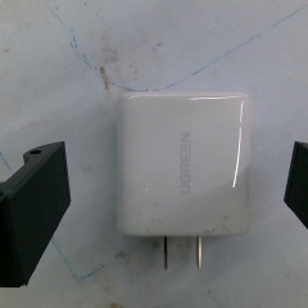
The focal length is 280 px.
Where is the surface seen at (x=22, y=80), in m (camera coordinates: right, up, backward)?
(-0.058, 0.033, -0.122)

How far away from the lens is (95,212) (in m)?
0.119

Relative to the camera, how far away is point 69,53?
0.401ft

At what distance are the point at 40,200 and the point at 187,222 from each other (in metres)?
0.046

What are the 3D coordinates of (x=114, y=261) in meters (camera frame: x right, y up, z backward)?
(-0.017, -0.046, -0.119)

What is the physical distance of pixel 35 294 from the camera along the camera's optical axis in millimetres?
118

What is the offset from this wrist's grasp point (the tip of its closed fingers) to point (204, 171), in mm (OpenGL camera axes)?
(7, 1, 20)

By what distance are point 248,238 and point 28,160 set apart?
0.301ft

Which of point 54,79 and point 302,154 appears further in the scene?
point 54,79

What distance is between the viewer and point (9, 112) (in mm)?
121

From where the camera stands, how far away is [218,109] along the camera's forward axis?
0.092 m

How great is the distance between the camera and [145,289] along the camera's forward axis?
11.8cm

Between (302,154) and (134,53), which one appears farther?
(134,53)

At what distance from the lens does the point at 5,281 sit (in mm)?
66

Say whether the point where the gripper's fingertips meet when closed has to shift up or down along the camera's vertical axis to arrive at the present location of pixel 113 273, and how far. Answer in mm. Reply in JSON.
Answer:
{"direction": "down", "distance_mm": 45}

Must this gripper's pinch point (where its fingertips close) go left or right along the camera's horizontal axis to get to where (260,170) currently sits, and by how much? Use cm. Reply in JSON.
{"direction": "right", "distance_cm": 3.6}

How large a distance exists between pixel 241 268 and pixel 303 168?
0.053m

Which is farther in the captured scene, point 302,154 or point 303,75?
point 303,75

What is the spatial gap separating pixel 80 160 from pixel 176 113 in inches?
2.00

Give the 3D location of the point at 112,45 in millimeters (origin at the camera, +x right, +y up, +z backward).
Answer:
(-18, 48, -122)

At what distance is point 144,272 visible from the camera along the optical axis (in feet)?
0.388

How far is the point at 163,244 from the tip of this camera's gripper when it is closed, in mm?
33

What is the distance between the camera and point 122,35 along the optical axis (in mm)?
122

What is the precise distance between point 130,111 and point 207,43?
0.054 metres

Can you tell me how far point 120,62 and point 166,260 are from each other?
0.087 meters
